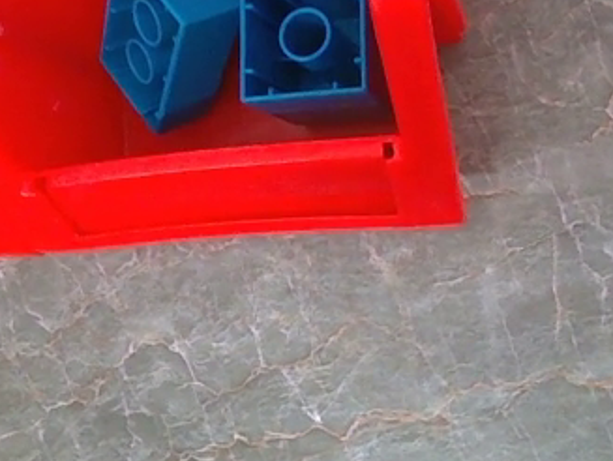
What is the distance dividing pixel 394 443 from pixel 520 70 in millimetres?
109

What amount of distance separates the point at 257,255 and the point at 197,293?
2.3 centimetres

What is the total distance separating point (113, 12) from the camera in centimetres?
20.2

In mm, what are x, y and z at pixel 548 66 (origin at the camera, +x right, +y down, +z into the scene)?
(66, -45, 195)

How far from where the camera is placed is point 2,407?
0.833ft

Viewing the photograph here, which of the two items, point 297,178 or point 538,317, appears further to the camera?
point 538,317

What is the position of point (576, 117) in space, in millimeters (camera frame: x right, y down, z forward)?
(73, -31, 192)

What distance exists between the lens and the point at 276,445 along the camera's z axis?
0.721 feet

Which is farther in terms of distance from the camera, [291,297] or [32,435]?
[32,435]

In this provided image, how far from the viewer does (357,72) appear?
0.599 ft

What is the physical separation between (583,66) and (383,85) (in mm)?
61

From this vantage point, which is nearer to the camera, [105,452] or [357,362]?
[357,362]

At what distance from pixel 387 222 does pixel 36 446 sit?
0.484 feet

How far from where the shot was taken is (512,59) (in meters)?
0.198

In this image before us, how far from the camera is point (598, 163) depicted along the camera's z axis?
19.0 centimetres

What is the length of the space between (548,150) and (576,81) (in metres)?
0.020

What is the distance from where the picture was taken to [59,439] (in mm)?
246

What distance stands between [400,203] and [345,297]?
5.0 centimetres

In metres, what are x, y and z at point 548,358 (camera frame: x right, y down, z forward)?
(0.064, 0.034, 0.194)

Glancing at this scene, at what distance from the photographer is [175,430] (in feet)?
0.759

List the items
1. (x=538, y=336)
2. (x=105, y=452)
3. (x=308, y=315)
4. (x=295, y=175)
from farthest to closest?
1. (x=105, y=452)
2. (x=308, y=315)
3. (x=538, y=336)
4. (x=295, y=175)

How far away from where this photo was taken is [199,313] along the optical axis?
0.753ft

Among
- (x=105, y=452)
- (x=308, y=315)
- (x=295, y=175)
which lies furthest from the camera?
(x=105, y=452)
